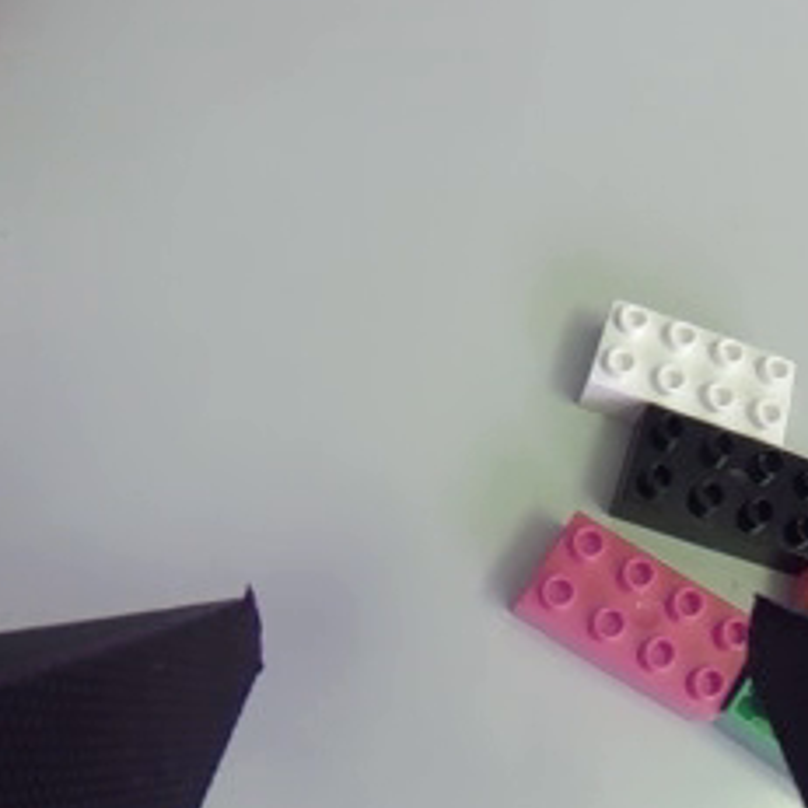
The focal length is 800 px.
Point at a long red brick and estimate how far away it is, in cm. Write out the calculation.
Position in the image: (631, 610)
Endpoints: (607, 674), (671, 570)
Apparent size = sqrt((671 - 607)**2 + (674 - 570)**2) = 122 px
Actual size ~ 3.3 cm
Distance = focal length * actual size / apparent size = 800 * 3.3 / 122 = 21.6 cm
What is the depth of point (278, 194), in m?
0.275
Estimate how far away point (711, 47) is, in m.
0.332
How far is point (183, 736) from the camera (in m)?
0.087
